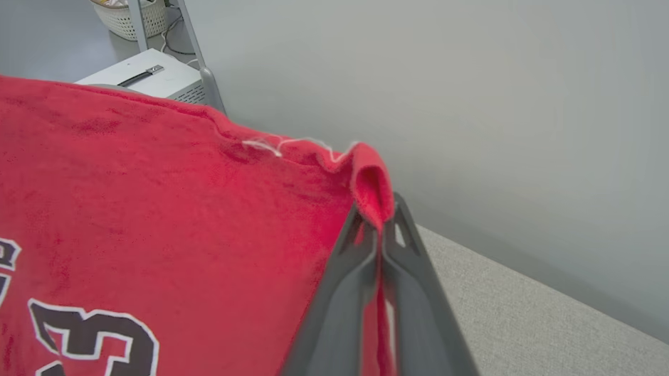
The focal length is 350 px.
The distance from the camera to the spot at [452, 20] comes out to 16 inches.
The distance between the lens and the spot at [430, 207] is 25 inches.
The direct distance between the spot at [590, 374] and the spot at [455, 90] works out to 14 inches.
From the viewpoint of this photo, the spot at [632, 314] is 19 inches away.
